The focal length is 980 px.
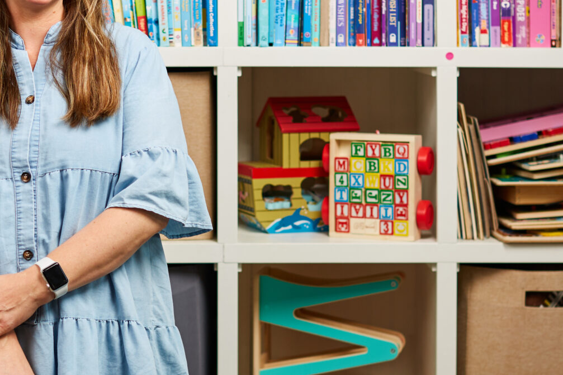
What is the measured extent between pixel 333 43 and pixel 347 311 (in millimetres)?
712

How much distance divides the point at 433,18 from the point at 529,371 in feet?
2.62

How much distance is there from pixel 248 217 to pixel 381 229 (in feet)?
1.00

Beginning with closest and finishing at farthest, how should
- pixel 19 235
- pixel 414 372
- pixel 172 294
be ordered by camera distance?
pixel 19 235 → pixel 172 294 → pixel 414 372

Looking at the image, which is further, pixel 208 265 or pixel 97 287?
pixel 208 265

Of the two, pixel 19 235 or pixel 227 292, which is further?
pixel 227 292

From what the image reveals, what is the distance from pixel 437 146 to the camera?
7.18 feet

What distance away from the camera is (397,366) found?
8.27 feet

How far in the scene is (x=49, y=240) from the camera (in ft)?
4.52

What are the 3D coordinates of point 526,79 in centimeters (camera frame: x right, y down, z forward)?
(61, -27, 251)

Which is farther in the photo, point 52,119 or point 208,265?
point 208,265

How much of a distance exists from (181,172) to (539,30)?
1093 millimetres

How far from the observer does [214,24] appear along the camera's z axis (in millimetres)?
2113

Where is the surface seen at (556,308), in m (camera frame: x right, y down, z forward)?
(0.60, 0.26, 2.20)

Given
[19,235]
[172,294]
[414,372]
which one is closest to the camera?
[19,235]

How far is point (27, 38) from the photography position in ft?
4.74

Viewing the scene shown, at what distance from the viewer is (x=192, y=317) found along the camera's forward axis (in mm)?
2135

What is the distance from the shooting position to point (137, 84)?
4.71 ft

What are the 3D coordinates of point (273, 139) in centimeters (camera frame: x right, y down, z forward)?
(-2, -11, 230)

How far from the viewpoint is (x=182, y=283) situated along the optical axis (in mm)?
2125

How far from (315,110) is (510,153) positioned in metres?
0.45

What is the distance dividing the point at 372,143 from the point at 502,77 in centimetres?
50

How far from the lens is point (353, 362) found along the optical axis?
226 cm
